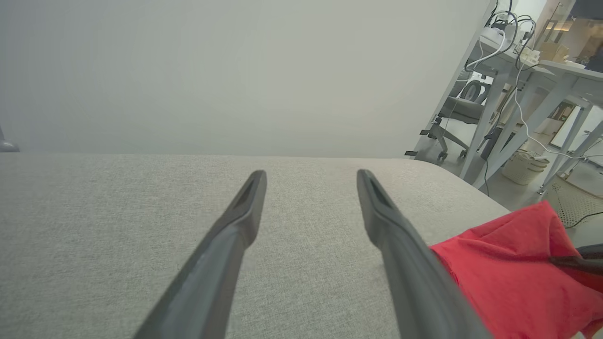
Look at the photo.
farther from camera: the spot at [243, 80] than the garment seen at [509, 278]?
yes

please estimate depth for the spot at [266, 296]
~7.9 in

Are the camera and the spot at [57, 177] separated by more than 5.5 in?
yes

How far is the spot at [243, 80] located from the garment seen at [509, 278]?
~23.7 in

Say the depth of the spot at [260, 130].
~25.6 in

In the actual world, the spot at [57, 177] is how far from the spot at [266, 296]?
~11.6 in

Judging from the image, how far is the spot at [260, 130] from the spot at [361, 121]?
~12.9 in

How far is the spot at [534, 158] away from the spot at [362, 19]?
~78.9 in

